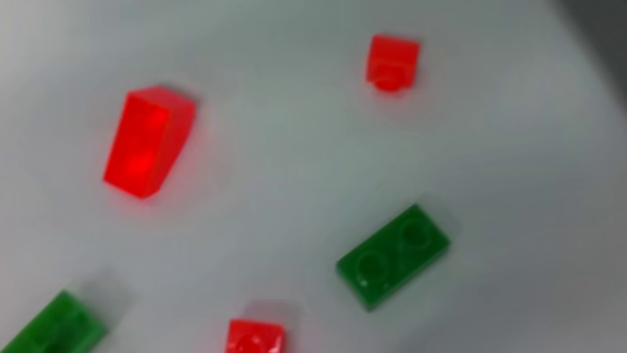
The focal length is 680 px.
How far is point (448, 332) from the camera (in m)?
0.199
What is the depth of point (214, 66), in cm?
23.9
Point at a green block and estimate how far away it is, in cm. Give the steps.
Pixel: (391, 255)
Edge pixels: (351, 288), (435, 222)
Size in the image = √((435 − 351)² + (288 − 222)²) = 107 px
True size ≈ 3.2 cm
Depth = focal length × true size ÷ size in the image = 680 × 3.2 ÷ 107 = 20.3 cm
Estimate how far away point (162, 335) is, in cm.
20.6
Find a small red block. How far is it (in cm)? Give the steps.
Pixel: (391, 62)
Edge pixels: (388, 93), (396, 37)
Size in the image = √((396 − 388)² + (93 − 37)²) = 57 px
True size ≈ 1.9 cm
Depth = focal length × true size ÷ size in the image = 680 × 1.9 ÷ 57 = 22.7 cm
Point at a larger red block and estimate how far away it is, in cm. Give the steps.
Pixel: (146, 142)
Edge pixels: (128, 194), (168, 89)
Size in the image = √((168 − 128)² + (194 − 89)²) = 112 px
True size ≈ 3.7 cm
Depth = focal length × true size ÷ size in the image = 680 × 3.7 ÷ 112 = 22.5 cm
